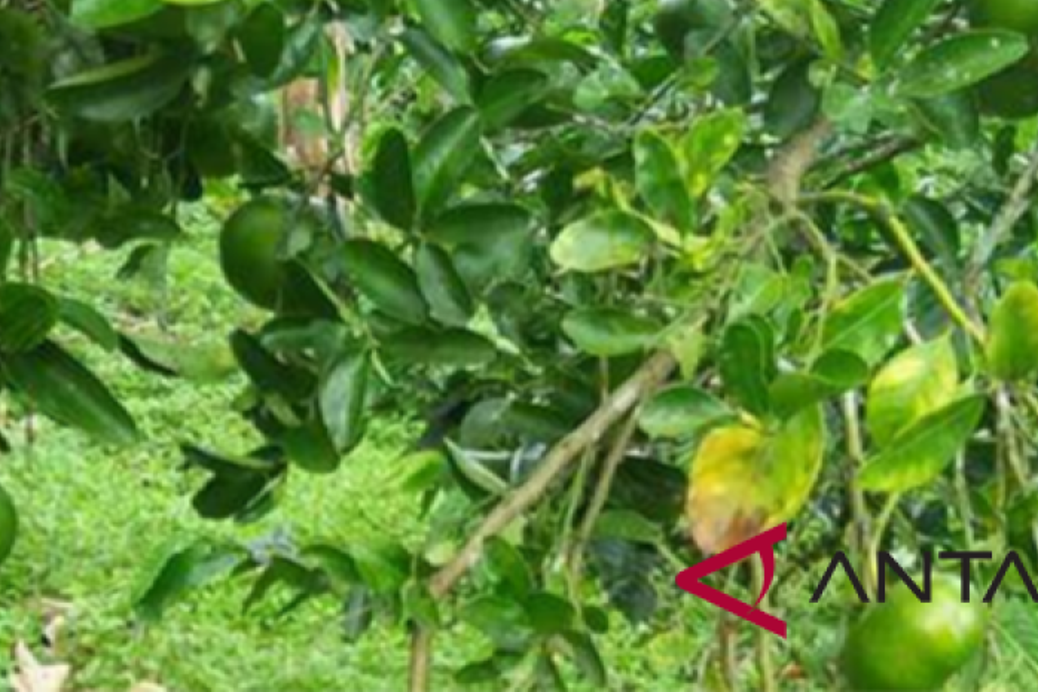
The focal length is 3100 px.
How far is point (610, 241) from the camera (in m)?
1.126
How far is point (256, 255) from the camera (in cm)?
126.1
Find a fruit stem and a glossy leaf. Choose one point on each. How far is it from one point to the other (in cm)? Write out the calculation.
Fruit stem: pixel (928, 274), depth ≈ 109.4 cm
Glossy leaf: pixel (70, 395), depth ≈ 114.5 cm
Difference across the image ≈ 31.5 cm
Depth difference = 114.5 - 109.4 = 5.1 cm
Distance = √(difference across the image² + depth difference²) = √(31.5² + 5.1²) = 31.9 cm
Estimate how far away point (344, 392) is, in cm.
117.4
